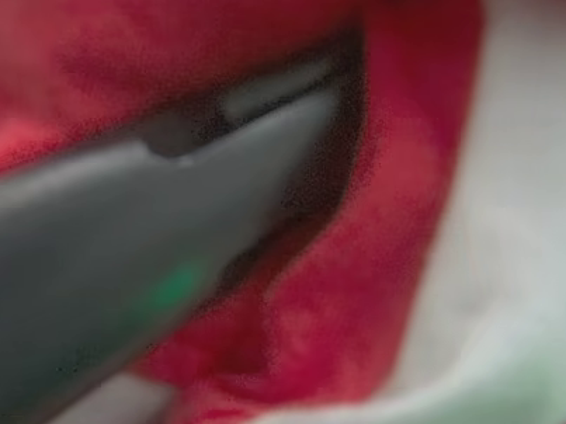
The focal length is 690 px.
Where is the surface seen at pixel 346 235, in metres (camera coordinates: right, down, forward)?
(0.007, 0.003, 0.077)

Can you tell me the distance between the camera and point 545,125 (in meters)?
0.07

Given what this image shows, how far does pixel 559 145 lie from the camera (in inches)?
2.93

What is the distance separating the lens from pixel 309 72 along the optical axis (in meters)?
0.08

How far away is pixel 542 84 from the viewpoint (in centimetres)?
7.5

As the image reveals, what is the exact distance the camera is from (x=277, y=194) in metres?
0.08

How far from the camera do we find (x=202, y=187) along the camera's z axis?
2.88 inches

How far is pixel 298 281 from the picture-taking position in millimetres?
76

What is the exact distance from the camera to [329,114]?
8.0 centimetres

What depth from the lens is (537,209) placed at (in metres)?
0.07
